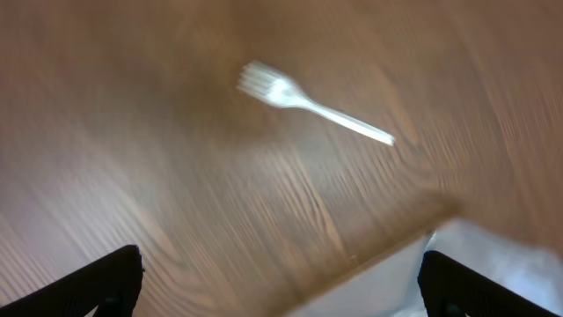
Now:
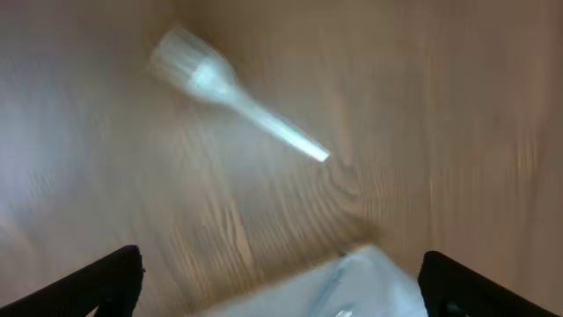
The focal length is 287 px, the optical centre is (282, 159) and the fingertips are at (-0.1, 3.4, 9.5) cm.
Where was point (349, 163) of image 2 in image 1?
[416, 142]
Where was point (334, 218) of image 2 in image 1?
[413, 197]
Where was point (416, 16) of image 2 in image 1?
out of view
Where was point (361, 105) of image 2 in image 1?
[413, 88]
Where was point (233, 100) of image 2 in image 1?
[304, 102]
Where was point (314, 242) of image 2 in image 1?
[398, 222]
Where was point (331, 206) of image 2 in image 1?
[407, 185]
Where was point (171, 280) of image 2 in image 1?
[276, 272]
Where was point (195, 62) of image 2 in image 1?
[270, 81]
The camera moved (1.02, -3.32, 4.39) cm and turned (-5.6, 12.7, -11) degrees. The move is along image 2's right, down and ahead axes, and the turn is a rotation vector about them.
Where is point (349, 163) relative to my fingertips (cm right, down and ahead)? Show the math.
Same point in image 1: (416, 142)
Lens distortion: small
With the camera's turn undone = (416, 142) rotated by (5.6, -12.7, 11) degrees = (349, 134)
Parallax in y = 134 − 163 = -29 px
Pixels from centre = 134 − 159 = -25 px
Depth = (focal length × move down − pixels from centre × move ahead) ÷ parallax = (287 × (-3.32) − (-25) × 4.39) ÷ (-29) = (-952.84 − (-109.75)) ÷ (-29) = -843.09 ÷ (-29) = 29.1 cm
Right of the camera = (x − centre x) × depth ÷ focal length = (349 − 282) × 29.1 ÷ 287 = 6.8 cm
Down from the camera = (y − centre y) × depth ÷ focal length = (163 − 159) × 29.1 ÷ 287 = 0.4 cm
Offset = (right, down, depth) − fingertips = (6.8, 0.4, 29.1) − (-0.1, 3.4, 9.5) = (6.9, -3.0, 19.6) cm
Between the fingers? no
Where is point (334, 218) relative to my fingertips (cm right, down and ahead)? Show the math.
Same point in image 1: (413, 197)
Lens distortion: small
With the camera's turn undone = (413, 197) rotated by (5.6, -12.7, 11) degrees = (335, 184)
Parallax in y = 184 − 218 = -34 px
Pixels from centre = 184 − 159 = 25 px
Depth = (focal length × move down − pixels from centre × move ahead) ÷ parallax = (287 × (-3.32) − 25 × 4.39) ÷ (-34) = (-952.84 − 109.75) ÷ (-34) = -1062.59 ÷ (-34) = 31.3 cm
Right of the camera = (x − centre x) × depth ÷ focal length = (334 − 282) × 31.3 ÷ 287 = 5.7 cm
Down from the camera = (y − centre y) × depth ÷ focal length = (218 − 159) × 31.3 ÷ 287 = 6.4 cm
Offset = (right, down, depth) − fingertips = (5.7, 6.4, 31.3) − (-0.1, 3.4, 9.5) = (5.8, 3.0, 21.8) cm
Between the fingers? no
